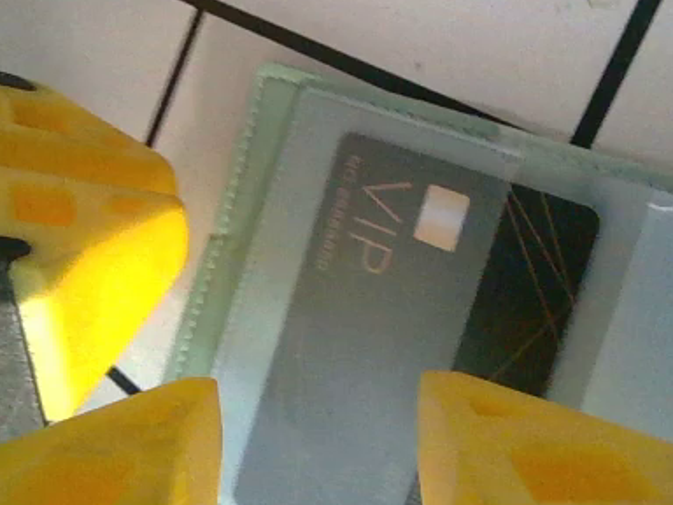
Which is horizontally closer to the image's left edge, the grey VIP credit card seen at x=354, y=342 or the black card seen at x=538, y=274?
[A] the grey VIP credit card [B] the black card
A
From the camera's view, is it untrue that the grey VIP credit card seen at x=354, y=342 is not to the right of the black card seen at x=538, y=274?
[A] yes [B] no
B
